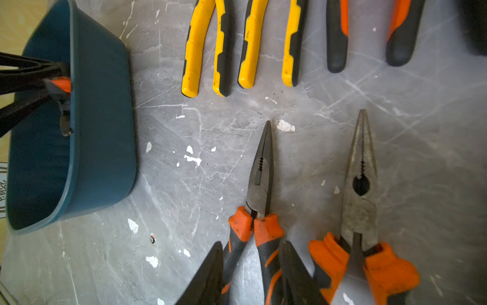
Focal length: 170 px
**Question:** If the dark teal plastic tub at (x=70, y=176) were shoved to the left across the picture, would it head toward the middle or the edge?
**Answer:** the edge

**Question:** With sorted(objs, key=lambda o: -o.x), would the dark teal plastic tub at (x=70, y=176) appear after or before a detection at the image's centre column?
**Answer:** after

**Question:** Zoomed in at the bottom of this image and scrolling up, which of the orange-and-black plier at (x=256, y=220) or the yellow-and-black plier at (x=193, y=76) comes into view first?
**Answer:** the orange-and-black plier

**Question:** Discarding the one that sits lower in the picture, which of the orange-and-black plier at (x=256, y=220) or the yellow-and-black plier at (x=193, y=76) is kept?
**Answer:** the yellow-and-black plier

